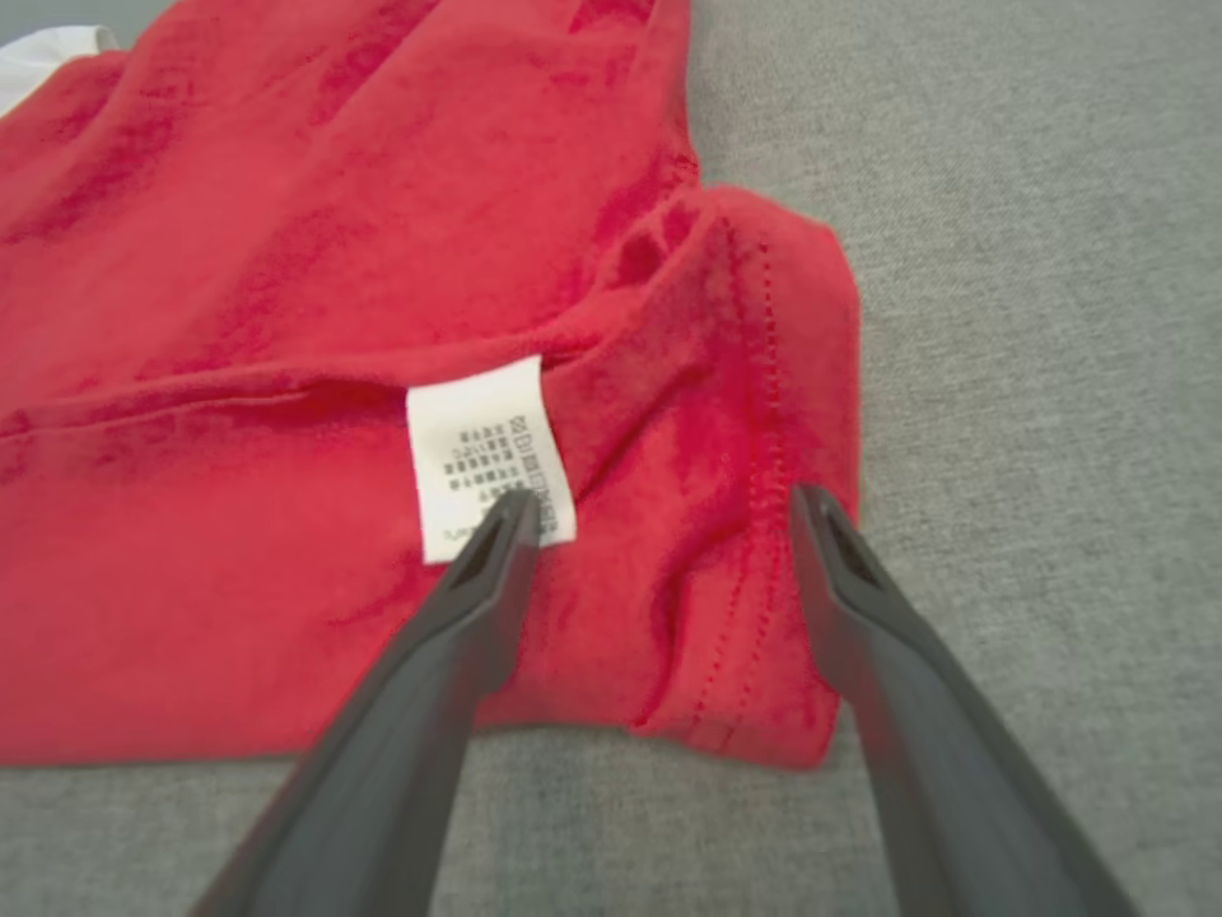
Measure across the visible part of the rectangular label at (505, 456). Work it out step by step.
Physical span ≈ 2.6 cm
Endpoints: (415, 471), (556, 448)
Apparent span = √((556 − 415)² + (471 − 448)²) = 143 px
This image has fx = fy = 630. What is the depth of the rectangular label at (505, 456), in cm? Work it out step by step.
Depth = focal length × physical span / apparent span = 630 × 2.6 / 143 = 11.5 cm
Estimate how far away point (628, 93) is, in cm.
14.1
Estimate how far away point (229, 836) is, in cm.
10.1
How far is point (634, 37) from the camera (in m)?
0.148
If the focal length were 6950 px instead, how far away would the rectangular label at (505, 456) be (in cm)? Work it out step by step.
Depth = focal length × physical span / apparent span = 6950 × 2.6 / 143 = 126.4 cm
